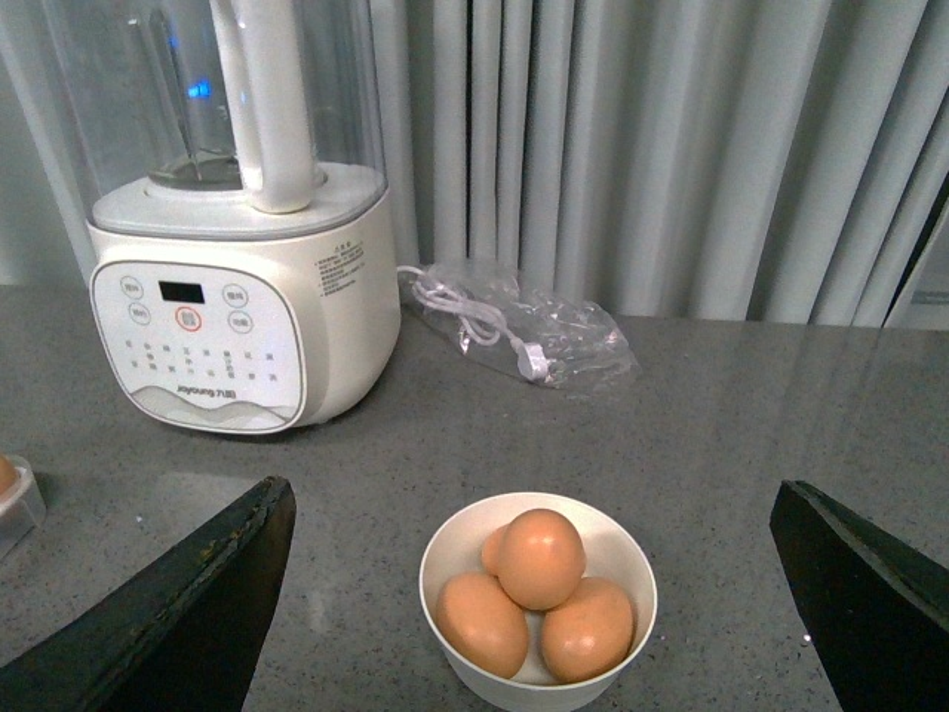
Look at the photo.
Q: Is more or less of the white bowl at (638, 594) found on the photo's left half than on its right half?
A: less
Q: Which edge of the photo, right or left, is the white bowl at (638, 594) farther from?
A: left
